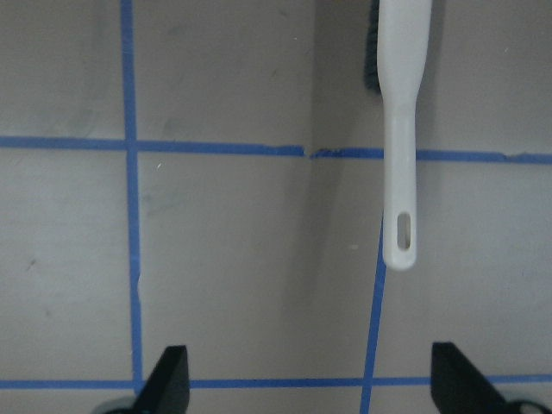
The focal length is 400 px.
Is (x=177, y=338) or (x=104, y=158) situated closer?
(x=104, y=158)

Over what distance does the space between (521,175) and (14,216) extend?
469 mm

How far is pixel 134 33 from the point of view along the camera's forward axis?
1.073ft

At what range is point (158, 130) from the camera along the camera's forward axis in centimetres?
34.7

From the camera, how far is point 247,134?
1.159 ft

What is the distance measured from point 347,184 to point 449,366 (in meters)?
0.252

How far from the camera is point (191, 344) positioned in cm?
39.9

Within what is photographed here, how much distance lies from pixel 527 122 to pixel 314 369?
0.316 meters

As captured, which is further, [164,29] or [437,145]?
[437,145]

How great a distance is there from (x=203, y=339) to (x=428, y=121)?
29.8 centimetres

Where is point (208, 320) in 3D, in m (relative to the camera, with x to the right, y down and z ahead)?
(-0.068, 0.110, 0.394)

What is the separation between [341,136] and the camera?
35.9 cm

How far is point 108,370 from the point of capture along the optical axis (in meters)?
0.399

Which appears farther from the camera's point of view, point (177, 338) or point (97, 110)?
point (177, 338)

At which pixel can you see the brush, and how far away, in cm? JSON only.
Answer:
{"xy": [404, 129], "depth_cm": 29.7}

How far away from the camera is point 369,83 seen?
0.350m

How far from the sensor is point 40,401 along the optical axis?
40.3cm

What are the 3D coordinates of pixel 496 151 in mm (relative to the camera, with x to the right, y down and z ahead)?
(204, -53, 373)
